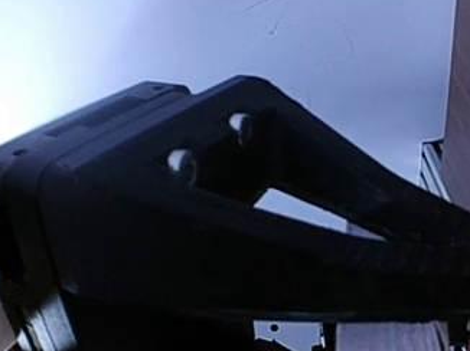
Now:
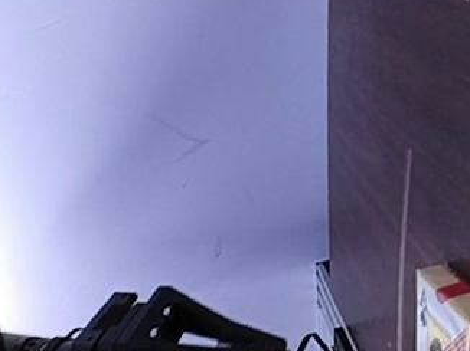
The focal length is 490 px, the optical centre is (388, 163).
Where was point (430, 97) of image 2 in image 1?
out of view
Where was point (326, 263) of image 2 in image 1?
[437, 144]
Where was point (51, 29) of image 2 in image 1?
out of view
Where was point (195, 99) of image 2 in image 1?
out of view
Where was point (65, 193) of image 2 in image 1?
[125, 39]
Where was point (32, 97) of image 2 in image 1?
out of view
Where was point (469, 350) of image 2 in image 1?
out of view
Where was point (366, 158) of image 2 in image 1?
out of view
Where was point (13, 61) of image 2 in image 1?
out of view
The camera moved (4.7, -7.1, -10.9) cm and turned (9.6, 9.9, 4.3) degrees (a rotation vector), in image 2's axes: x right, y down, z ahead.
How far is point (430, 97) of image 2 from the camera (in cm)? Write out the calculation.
Match in image 1: out of view, so can't triangulate
Estimated depth ≈ 29.5 cm
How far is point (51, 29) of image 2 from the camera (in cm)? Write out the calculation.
Match in image 1: out of view, so can't triangulate
Estimated depth ≈ 43.6 cm
